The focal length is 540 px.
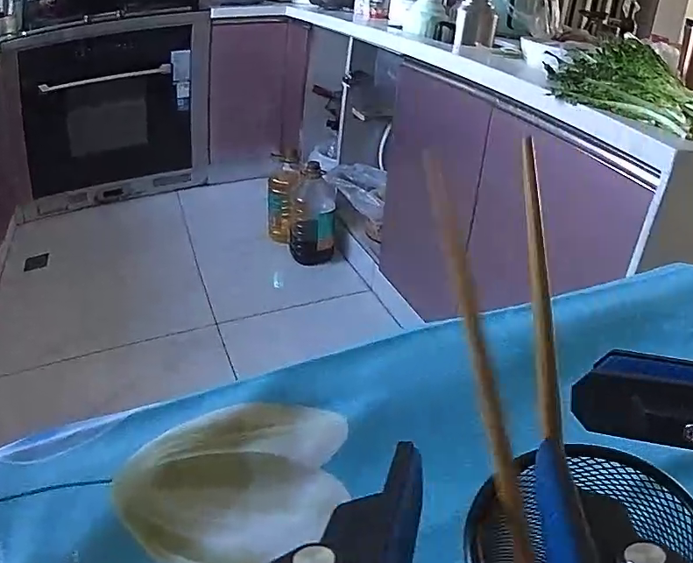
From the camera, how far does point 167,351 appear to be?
4.808ft

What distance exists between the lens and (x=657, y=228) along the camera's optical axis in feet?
2.180

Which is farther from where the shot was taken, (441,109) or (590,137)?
(441,109)

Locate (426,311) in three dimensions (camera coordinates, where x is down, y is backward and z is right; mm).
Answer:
(77, -1387, 206)

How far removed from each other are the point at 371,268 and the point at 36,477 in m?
1.497

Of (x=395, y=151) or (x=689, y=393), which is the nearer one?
(x=689, y=393)

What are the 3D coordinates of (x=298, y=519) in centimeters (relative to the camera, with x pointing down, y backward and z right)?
(11.7, -25.2, -2.9)

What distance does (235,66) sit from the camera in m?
2.134

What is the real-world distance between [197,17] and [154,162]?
63.4 cm

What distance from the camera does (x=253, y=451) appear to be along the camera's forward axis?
0.916ft

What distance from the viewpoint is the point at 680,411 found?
0.115 meters

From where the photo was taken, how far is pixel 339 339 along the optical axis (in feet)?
5.032

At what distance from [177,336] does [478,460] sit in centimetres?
136.7

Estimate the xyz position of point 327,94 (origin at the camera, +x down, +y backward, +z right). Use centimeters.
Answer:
(-67.2, -187.7, -9.2)

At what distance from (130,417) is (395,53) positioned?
1301 mm

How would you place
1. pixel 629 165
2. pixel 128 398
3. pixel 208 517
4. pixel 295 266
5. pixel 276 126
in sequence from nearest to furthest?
pixel 208 517 → pixel 629 165 → pixel 128 398 → pixel 295 266 → pixel 276 126

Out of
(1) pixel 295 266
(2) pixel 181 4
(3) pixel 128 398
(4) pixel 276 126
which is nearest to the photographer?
(3) pixel 128 398

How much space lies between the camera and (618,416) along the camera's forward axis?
0.129 meters

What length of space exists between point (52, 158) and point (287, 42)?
1107mm

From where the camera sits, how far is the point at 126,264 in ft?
5.990

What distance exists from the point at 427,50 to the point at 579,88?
45.2 cm

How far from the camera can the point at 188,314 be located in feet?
5.264

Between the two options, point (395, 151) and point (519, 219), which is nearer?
point (519, 219)
